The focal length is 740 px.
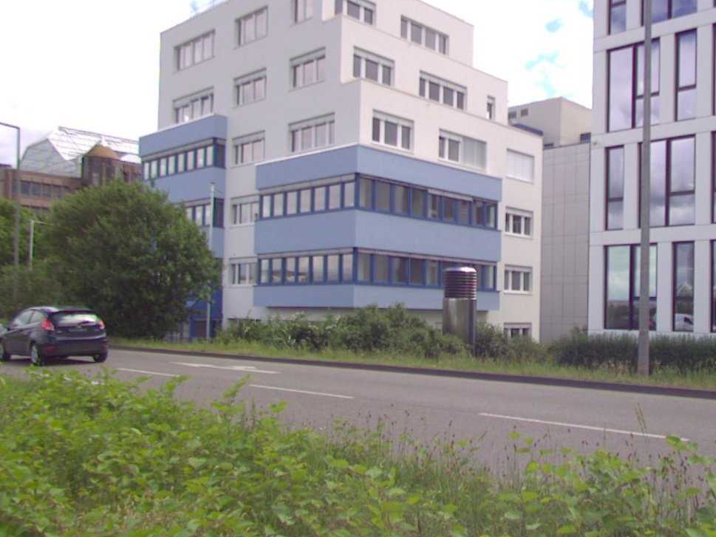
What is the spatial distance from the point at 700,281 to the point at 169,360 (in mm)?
16554

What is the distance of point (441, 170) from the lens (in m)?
41.4

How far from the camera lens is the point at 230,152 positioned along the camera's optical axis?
48348mm

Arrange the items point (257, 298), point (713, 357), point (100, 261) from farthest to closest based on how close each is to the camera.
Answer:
1. point (257, 298)
2. point (100, 261)
3. point (713, 357)

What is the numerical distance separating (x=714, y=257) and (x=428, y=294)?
1958 centimetres

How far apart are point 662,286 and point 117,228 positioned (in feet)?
64.2

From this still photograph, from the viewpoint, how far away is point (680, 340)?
74.3 ft

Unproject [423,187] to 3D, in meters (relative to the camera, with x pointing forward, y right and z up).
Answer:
(40.41, 3.60, 4.32)

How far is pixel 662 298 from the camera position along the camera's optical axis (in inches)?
931

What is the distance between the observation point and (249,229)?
46163 millimetres

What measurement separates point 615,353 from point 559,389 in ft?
39.7

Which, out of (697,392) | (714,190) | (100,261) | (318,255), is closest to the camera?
(697,392)

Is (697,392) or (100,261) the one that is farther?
(100,261)

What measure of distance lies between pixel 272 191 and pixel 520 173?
52.9 feet

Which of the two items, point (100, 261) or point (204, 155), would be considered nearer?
point (100, 261)

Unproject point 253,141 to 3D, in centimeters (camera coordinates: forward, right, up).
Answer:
(4668, -610, 745)

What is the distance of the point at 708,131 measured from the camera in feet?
74.7

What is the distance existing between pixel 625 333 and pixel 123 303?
18.1 meters

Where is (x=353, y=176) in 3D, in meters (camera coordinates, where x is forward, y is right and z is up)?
(37.66, -0.12, 4.45)

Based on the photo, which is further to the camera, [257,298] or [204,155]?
[204,155]

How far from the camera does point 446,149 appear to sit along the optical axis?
43.4 metres

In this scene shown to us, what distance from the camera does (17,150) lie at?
38404mm

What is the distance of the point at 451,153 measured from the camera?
146 feet
